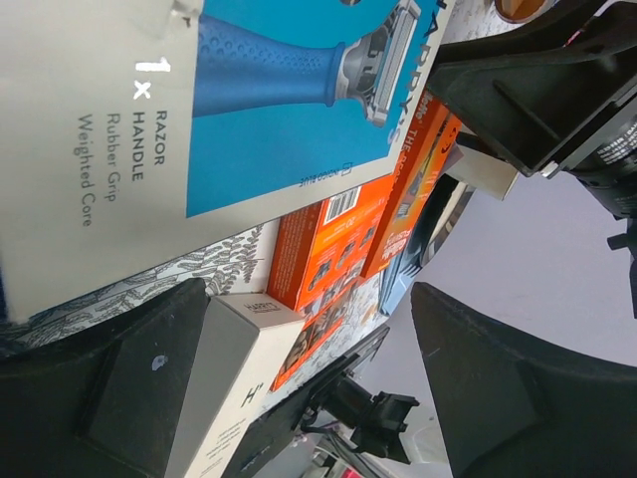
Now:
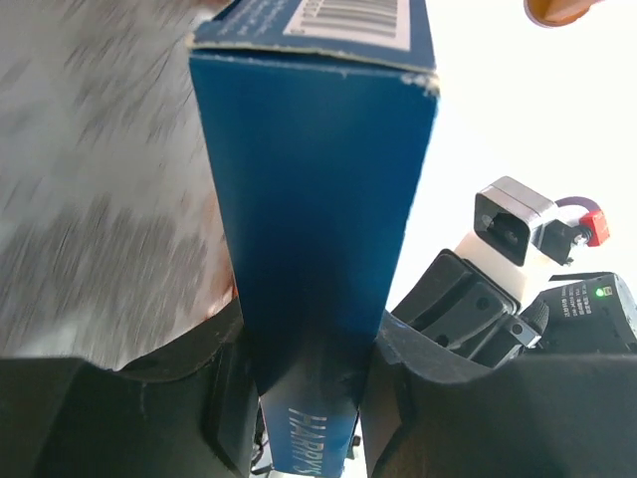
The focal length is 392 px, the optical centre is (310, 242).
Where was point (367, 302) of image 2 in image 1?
on the gripper
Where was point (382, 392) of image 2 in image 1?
on the gripper
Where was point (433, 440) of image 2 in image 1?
on the gripper
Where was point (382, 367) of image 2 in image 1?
on the gripper
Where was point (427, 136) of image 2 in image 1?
moved
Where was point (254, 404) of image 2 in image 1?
on the gripper
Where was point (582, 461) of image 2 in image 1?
on the gripper
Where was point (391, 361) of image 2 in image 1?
on the gripper
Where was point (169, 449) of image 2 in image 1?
on the gripper
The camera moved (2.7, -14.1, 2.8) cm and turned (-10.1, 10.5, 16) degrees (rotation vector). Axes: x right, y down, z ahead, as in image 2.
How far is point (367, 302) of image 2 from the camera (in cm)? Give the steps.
In image 1: it moves with the camera, so can't triangulate
Depth ≈ 7.7 cm
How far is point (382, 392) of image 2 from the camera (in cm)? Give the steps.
In image 1: it moves with the camera, so can't triangulate
Depth ≈ 7.0 cm
